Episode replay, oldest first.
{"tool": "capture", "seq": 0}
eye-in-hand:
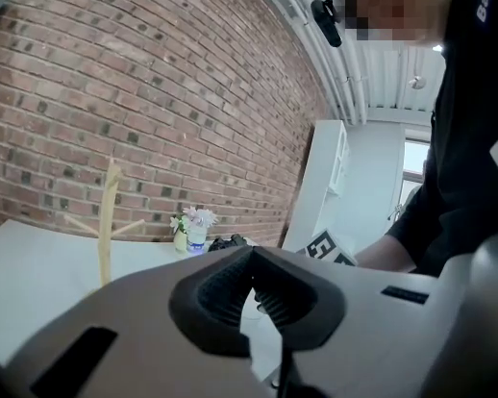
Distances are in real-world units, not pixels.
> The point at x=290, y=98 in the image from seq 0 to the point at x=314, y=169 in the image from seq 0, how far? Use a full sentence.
The Euclidean distance from the point at x=290, y=98 in the image from seq 0 to the point at x=314, y=169 in the image from seq 0 measures 67 cm.
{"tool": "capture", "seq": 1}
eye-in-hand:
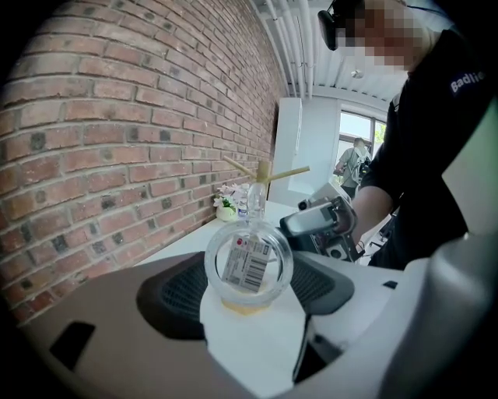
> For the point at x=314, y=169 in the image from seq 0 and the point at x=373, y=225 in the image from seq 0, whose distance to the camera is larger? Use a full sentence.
In terms of distance to the camera, between the point at x=314, y=169 in the image from seq 0 and the point at x=373, y=225 in the image from seq 0 the larger belongs to the point at x=373, y=225 in the image from seq 0.
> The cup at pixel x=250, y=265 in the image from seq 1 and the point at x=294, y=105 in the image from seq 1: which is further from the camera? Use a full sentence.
As for the cup at pixel x=250, y=265 in the image from seq 1 and the point at x=294, y=105 in the image from seq 1, the farther away is the point at x=294, y=105 in the image from seq 1.
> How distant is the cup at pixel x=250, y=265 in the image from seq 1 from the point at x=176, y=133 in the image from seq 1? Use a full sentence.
Going straight from the point at x=176, y=133 in the image from seq 1 to the cup at pixel x=250, y=265 in the image from seq 1 covers 47 cm.
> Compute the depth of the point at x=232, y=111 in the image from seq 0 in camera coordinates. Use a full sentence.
The point at x=232, y=111 in the image from seq 0 lies at roughly 67 cm from the camera.
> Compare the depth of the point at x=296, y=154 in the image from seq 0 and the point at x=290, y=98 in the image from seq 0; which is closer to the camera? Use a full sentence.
Between the point at x=290, y=98 in the image from seq 0 and the point at x=296, y=154 in the image from seq 0, the nearer to the camera turns out to be the point at x=290, y=98 in the image from seq 0.
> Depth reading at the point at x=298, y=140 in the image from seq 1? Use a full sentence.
The point at x=298, y=140 in the image from seq 1 has a depth from the camera of 139 cm.
